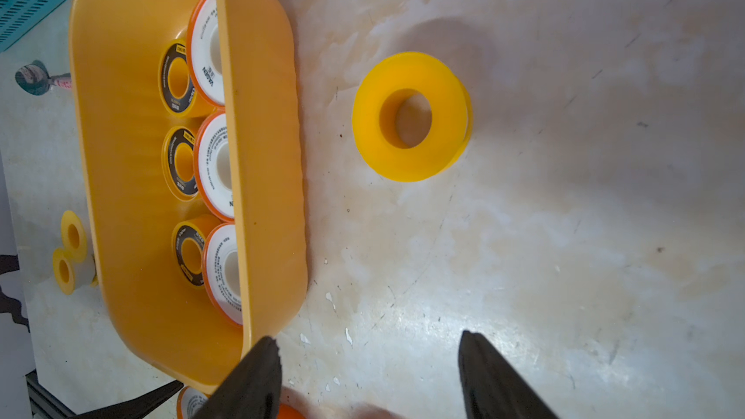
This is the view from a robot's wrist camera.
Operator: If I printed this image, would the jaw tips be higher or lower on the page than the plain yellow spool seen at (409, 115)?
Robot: Lower.
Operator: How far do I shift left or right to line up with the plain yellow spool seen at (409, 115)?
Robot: Right: 2.0 centimetres.
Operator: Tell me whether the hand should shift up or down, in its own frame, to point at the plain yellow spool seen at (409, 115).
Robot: Up.
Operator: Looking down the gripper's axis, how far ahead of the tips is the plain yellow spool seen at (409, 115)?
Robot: 10.4 centimetres.
